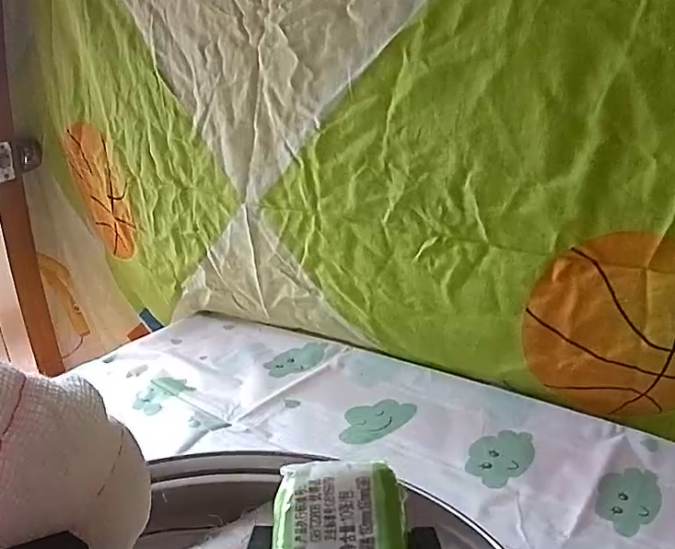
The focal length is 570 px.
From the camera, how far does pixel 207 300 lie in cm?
59.0

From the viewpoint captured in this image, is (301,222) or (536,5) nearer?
(536,5)

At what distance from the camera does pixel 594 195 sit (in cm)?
31.7

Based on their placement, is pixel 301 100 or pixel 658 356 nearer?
pixel 658 356

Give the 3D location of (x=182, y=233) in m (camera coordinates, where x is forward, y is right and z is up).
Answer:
(0.559, -0.155, 0.045)

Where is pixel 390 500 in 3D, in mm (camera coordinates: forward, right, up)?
(100, 10, -42)

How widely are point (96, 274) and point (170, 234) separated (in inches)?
9.61

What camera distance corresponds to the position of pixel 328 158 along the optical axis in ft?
1.399

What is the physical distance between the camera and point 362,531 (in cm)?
9.4

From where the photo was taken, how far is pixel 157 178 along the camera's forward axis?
0.552 m

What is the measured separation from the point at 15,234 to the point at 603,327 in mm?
721

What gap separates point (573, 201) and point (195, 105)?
1.089 feet

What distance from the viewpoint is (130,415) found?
1.396ft

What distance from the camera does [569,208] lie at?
329 mm

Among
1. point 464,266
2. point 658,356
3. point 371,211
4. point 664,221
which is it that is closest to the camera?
point 664,221

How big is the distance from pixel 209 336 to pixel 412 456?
0.929ft

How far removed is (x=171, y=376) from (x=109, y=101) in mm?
306

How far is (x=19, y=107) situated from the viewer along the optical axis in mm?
678

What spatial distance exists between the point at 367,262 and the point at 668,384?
23.9 centimetres

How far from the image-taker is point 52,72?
610 millimetres

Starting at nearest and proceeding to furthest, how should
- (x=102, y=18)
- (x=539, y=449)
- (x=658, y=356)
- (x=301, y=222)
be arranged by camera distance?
(x=658, y=356) → (x=539, y=449) → (x=301, y=222) → (x=102, y=18)

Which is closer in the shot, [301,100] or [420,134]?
[420,134]

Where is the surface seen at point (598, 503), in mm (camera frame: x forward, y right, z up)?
(297, 160, -132)
